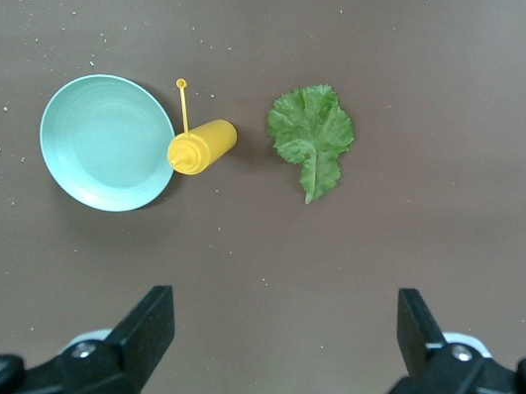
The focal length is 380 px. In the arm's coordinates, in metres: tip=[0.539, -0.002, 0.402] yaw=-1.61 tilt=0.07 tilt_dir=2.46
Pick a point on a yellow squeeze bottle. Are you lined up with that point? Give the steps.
Yellow squeeze bottle: pixel (203, 144)
Spot straight below the gripper: (315, 153)
Error right in the picture ≈ -0.121 m
Error up in the picture ≈ 0.031 m
Picture right, in the arm's axes = (cos(yaw), sin(yaw)) = (cos(-1.61), sin(-1.61)) = (-0.039, -0.999)
Picture up, in the arm's axes = (-sin(yaw), cos(yaw)) = (0.999, -0.039)
Move = error right * picture right + error up * picture up = -0.121 * (-0.039, -0.999) + 0.031 * (0.999, -0.039) = (0.036, 0.120) m
New position = tip + move = (0.539, -0.002) + (0.036, 0.120) = (0.575, 0.118) m
Length of the move = sqrt(0.036^2 + 0.120^2) = 0.125 m
Lined up (within 0.02 m)? 0.125 >= 0.02, so no
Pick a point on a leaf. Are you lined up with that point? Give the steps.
Leaf: pixel (308, 126)
Spot straight below the gripper: (315, 153)
Error right in the picture ≈ -0.010 m
Error up in the picture ≈ 0.039 m
Picture right, in the arm's axes = (cos(yaw), sin(yaw)) = (cos(-1.61), sin(-1.61)) = (-0.039, -0.999)
Picture up, in the arm's axes = (-sin(yaw), cos(yaw)) = (0.999, -0.039)
Move = error right * picture right + error up * picture up = -0.010 * (-0.039, -0.999) + 0.039 * (0.999, -0.039) = (0.039, 0.008) m
New position = tip + move = (0.539, -0.002) + (0.039, 0.008) = (0.578, 0.006) m
Length of the move = sqrt(0.039^2 + 0.008^2) = 0.040 m
Lined up (within 0.02 m)? 0.040 >= 0.02, so no
